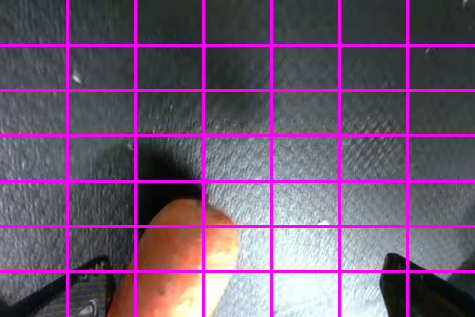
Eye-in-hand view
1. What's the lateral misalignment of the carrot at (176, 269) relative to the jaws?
Probably 0.8 in to the left.
